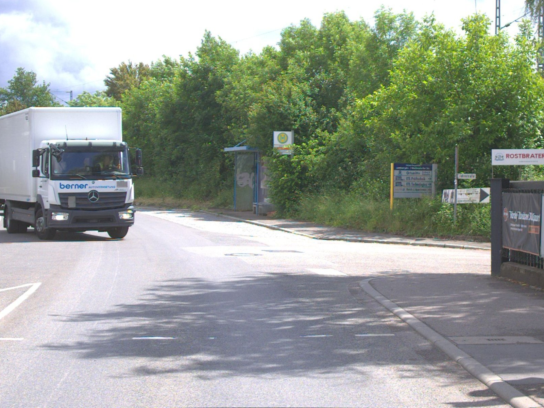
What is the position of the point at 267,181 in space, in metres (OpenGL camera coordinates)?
(-0.20, 0.94, -47.67)

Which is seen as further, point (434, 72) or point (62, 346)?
point (434, 72)

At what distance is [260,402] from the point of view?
25.9 ft

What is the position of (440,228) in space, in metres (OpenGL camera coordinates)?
(4.92, -0.72, -33.96)

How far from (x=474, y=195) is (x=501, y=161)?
4.69 feet

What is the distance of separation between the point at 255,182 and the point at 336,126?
7.23m

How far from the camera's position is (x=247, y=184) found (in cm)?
5245

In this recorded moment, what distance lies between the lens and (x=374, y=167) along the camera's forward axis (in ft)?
141

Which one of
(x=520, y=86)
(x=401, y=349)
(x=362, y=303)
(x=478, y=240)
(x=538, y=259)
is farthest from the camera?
(x=520, y=86)

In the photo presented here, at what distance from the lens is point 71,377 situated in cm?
891

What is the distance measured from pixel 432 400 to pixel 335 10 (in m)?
45.2

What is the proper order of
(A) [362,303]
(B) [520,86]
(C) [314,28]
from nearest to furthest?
1. (A) [362,303]
2. (B) [520,86]
3. (C) [314,28]

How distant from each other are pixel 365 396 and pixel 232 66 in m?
53.0

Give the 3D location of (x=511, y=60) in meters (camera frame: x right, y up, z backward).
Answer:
(7.53, 4.48, -36.66)

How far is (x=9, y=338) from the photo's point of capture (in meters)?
11.0

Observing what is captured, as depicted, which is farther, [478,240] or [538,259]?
[478,240]

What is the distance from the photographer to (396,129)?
39.0 m

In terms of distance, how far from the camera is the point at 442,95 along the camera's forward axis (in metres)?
38.3

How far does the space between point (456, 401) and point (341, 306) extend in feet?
18.9

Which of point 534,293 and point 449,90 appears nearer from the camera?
point 534,293

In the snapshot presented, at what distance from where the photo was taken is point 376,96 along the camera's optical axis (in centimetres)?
4084

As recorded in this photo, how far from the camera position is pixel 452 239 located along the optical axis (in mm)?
32995

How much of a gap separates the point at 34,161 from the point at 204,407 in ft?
81.4
